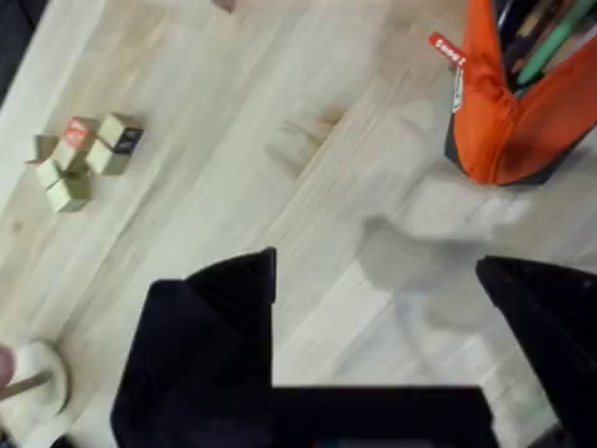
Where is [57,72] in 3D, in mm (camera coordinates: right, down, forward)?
(-303, -190, 557)

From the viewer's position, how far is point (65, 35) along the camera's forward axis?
55.0 cm

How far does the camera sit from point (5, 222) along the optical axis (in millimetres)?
609

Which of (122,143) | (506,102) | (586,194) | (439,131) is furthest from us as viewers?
(122,143)

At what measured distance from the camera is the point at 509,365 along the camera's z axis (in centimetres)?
36.6

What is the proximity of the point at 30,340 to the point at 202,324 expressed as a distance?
1.896ft

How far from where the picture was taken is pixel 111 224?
52.9 centimetres

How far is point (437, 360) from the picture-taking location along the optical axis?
38.7cm

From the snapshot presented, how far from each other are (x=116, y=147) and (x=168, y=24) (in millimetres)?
145

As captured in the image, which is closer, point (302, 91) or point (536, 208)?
point (536, 208)

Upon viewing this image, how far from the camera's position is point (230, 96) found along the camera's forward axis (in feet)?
1.499

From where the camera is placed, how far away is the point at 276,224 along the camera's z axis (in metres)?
0.441

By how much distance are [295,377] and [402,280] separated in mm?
143

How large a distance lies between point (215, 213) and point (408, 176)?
19.8 cm

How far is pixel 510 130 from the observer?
283 mm

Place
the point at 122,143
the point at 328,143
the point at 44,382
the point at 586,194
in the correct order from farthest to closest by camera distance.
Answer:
the point at 44,382, the point at 122,143, the point at 328,143, the point at 586,194

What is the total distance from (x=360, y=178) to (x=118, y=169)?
0.281 m

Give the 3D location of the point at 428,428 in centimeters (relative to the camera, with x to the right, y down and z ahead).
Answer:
(2.9, 4.5, 10.1)

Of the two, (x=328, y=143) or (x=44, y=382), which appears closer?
(x=328, y=143)

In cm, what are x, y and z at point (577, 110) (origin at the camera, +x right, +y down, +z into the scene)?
(18.0, -7.3, 30.3)

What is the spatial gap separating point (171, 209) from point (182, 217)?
0.057ft

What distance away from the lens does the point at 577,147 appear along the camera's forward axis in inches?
13.51
